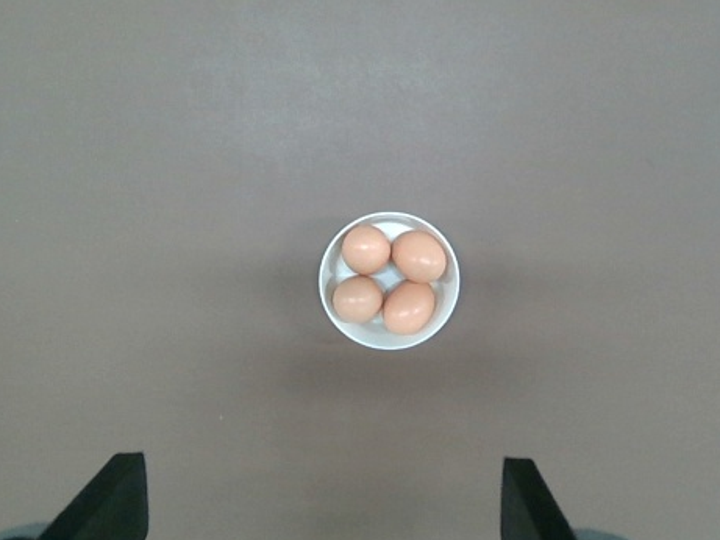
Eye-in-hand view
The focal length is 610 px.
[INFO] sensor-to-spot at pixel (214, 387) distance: 58.2 cm
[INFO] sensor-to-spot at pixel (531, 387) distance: 58.2 cm
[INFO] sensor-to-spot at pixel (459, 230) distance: 55.6 cm
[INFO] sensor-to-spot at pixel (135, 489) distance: 14.5 cm
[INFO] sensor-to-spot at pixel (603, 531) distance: 60.8 cm
